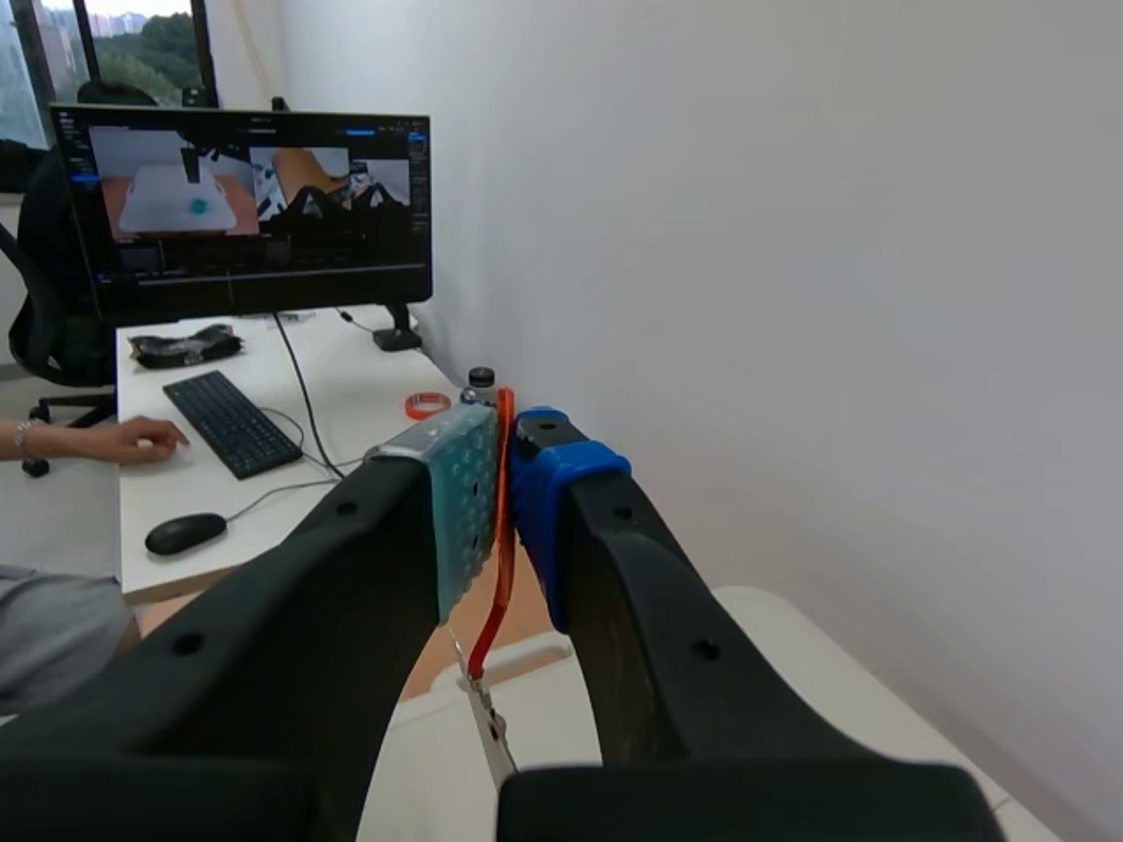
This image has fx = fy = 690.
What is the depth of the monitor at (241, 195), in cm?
125.6
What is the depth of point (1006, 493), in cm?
59.5
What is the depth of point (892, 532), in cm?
70.5
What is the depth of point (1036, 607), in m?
0.592
